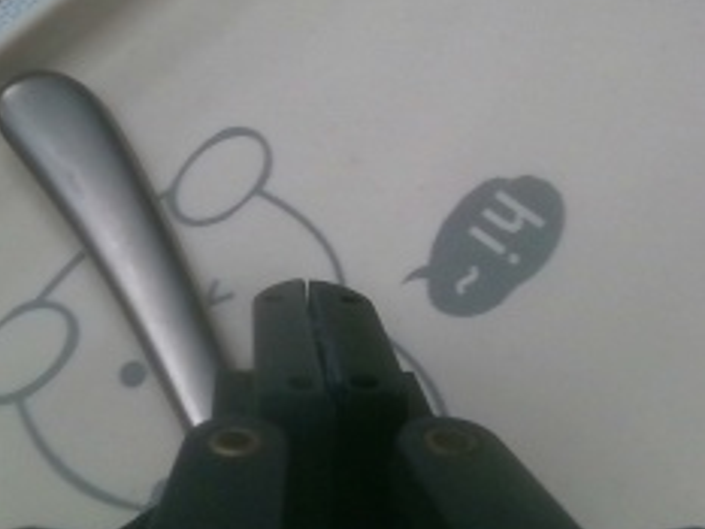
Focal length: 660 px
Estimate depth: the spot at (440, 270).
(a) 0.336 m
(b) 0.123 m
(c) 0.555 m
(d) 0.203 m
(b) 0.123 m
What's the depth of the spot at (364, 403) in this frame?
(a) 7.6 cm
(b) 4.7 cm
(a) 7.6 cm
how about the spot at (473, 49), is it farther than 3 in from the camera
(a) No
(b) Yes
(b) Yes
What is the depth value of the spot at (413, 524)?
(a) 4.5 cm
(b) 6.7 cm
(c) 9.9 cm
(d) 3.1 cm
(b) 6.7 cm
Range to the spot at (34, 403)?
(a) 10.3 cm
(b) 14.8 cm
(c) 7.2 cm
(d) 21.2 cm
(a) 10.3 cm
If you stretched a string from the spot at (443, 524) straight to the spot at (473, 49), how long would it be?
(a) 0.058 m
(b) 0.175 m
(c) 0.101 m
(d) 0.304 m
(c) 0.101 m
